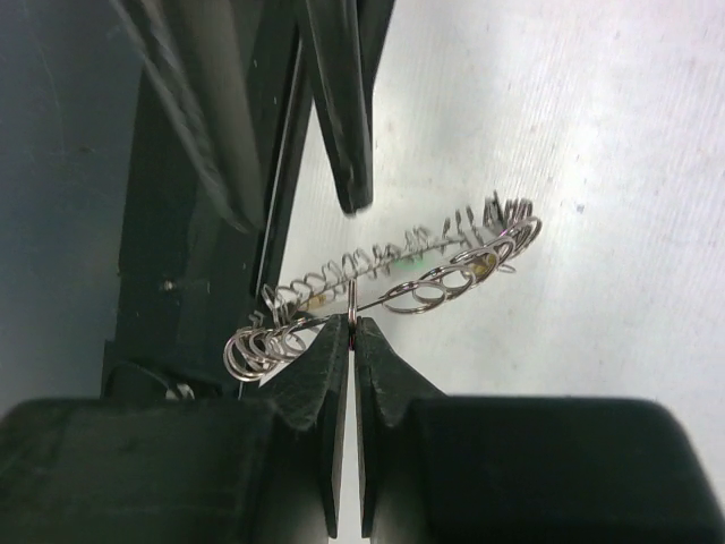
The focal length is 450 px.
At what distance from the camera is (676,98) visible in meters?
0.31

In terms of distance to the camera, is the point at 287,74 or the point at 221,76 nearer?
the point at 221,76

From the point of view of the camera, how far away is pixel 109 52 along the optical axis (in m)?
0.39

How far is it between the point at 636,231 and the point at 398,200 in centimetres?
17.8

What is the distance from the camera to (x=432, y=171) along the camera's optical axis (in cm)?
35.0

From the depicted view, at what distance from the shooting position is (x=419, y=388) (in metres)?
0.09

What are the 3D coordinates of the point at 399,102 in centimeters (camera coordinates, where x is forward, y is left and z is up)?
(34.9, -3.1, 13.1)

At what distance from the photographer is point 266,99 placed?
14.53 inches

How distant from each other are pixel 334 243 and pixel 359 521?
0.25m

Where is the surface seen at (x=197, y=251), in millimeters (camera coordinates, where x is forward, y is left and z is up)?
(397, 145, 17)

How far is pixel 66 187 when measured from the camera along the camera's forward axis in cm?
41.7

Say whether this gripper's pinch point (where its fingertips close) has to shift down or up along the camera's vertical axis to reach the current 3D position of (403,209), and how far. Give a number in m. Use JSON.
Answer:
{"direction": "up", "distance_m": 0.068}

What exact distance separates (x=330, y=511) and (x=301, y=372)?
2.8cm

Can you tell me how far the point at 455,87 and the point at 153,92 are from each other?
10.18 inches

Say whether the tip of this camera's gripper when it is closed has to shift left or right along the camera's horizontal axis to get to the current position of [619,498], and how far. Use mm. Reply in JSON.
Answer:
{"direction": "right", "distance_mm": 20}

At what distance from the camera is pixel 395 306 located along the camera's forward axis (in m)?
0.37

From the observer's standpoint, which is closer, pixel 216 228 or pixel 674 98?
pixel 674 98

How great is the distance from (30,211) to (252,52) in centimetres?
26.9

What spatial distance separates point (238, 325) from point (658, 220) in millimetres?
347

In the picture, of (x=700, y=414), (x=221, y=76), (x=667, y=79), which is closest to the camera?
(x=221, y=76)

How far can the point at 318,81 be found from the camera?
0.08 metres

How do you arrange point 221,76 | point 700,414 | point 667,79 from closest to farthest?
point 221,76, point 667,79, point 700,414

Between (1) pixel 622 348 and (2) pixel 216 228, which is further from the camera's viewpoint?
(2) pixel 216 228

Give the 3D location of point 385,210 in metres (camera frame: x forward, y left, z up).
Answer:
(0.361, -0.021, 0.049)

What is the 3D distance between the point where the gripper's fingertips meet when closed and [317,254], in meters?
0.23

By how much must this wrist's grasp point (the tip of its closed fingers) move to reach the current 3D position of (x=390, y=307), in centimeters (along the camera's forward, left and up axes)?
(21.8, -2.8, -1.2)

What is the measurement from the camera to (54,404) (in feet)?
0.11
